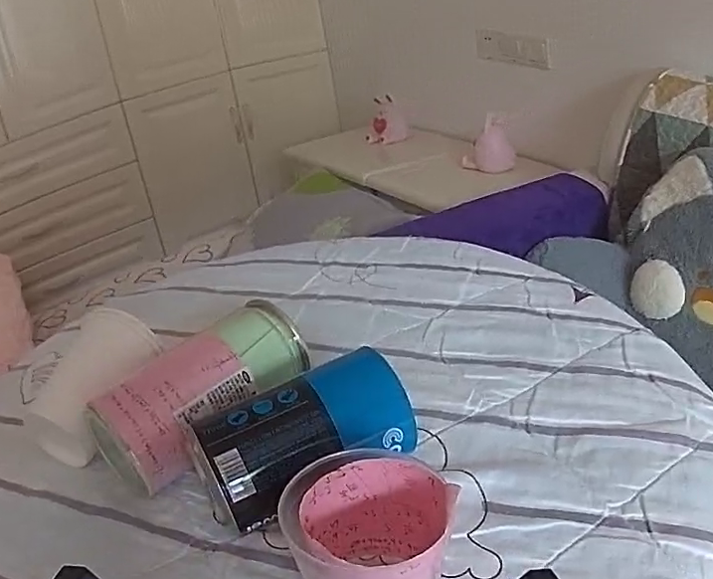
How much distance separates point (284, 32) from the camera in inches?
85.54

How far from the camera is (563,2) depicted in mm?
1302

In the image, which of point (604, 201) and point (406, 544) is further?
point (604, 201)

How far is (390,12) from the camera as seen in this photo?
1.884m

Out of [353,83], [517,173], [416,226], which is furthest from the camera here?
[353,83]

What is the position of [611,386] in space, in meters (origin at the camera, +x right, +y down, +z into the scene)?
(0.169, 0.057, 0.378)

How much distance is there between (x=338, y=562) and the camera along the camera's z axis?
0.675 ft

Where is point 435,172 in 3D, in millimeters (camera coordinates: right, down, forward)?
(205, -308, 1579)

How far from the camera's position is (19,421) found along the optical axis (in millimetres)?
421

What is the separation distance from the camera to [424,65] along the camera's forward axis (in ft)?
6.026

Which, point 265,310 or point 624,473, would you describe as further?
point 265,310

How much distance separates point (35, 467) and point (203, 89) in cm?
194.6

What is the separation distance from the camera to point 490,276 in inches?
20.69

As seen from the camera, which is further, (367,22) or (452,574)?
(367,22)

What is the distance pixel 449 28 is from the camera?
1678mm

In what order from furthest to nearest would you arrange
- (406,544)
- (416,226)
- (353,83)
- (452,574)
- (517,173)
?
(353,83) > (517,173) > (416,226) > (452,574) > (406,544)

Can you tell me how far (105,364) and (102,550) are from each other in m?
0.127

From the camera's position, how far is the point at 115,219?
2.066 metres

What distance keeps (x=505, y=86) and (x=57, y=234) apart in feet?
4.982

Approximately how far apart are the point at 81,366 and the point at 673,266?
2.671 ft

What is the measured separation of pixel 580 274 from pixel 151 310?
2.197 ft

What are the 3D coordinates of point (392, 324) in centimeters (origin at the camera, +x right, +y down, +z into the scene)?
(2.8, 2.7, 47.5)

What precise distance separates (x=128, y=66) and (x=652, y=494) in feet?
6.799
